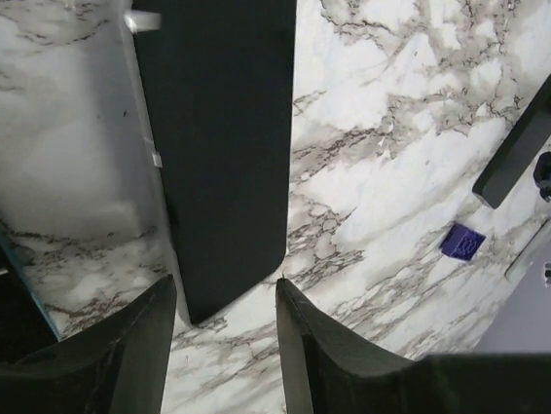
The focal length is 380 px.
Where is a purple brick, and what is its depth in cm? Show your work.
Position in the image: (460, 244)
Edges: (455, 257), (469, 229)
Size in the image = sqrt((469 - 455)^2 + (257 - 229)^2) = 31 px
Physical size: about 3.2 cm
Distance from the camera = focal length * physical size / size in the image = 380 * 3.2 / 31 = 39.2 cm
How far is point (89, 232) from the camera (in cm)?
14.7
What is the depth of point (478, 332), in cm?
70.7
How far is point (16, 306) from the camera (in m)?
0.136
